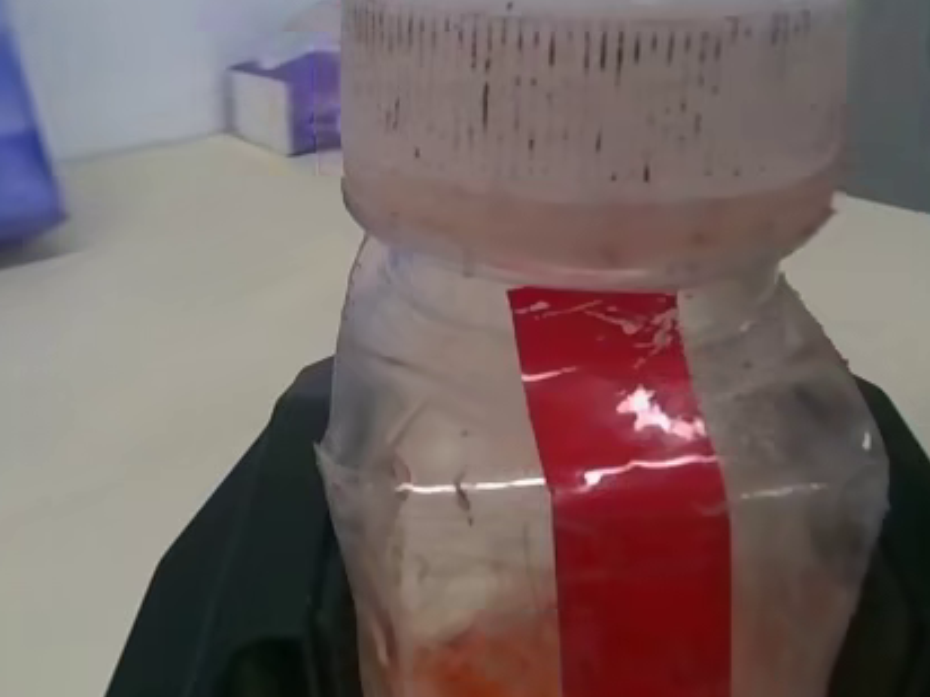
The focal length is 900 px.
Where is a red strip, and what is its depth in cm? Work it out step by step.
Position in the image: (633, 470)
Edges: (558, 562), (729, 543)
Size in pixels = √((729 − 558)² + (562 − 543)²) = 172 px
Physical size ≈ 1.1 cm
Distance from the camera = focal length × physical size / size in pixels = 900 × 1.1 / 172 = 5.8 cm
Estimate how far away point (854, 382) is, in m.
0.07
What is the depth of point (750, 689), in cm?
6.2
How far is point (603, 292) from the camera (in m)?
0.06
